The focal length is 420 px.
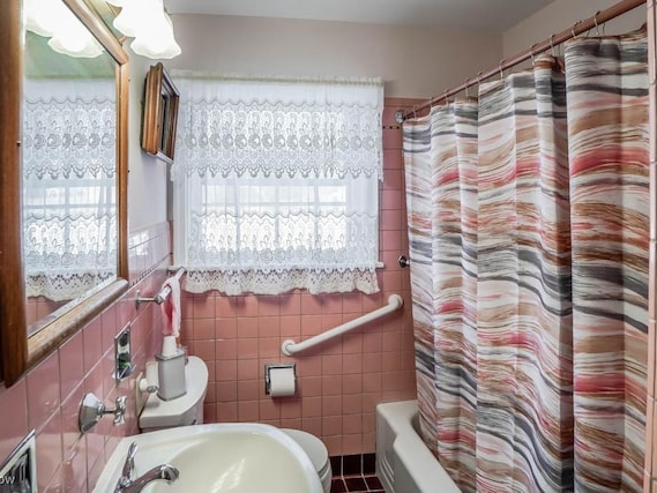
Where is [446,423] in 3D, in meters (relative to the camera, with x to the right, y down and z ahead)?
(0.49, 0.74, 1.78)

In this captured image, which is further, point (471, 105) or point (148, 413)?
point (471, 105)

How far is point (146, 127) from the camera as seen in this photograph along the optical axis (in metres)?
1.45

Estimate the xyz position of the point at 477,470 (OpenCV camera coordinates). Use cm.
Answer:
(54, 81, 154)

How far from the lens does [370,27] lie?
2.16 meters

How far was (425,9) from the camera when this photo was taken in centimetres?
203

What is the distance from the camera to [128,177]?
1.26 metres

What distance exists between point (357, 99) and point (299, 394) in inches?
60.2

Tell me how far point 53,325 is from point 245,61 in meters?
1.71

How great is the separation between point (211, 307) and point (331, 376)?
72cm

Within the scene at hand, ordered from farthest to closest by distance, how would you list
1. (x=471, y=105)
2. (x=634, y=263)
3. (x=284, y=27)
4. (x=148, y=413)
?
1. (x=284, y=27)
2. (x=471, y=105)
3. (x=148, y=413)
4. (x=634, y=263)

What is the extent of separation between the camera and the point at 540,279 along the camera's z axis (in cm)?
125

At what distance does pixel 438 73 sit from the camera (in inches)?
89.2

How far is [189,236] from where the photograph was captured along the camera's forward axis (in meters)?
2.02

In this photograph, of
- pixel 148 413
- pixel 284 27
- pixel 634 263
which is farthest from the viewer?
pixel 284 27

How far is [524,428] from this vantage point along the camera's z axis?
1.34m

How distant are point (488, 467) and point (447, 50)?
1985 mm

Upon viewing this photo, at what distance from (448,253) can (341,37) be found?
1229 mm

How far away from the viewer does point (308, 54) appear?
211 cm

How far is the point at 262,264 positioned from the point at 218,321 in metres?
0.37

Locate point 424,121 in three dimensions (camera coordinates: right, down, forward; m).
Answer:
(0.44, -0.58, 1.96)

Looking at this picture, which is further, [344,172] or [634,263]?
[344,172]

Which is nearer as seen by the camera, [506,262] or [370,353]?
[506,262]
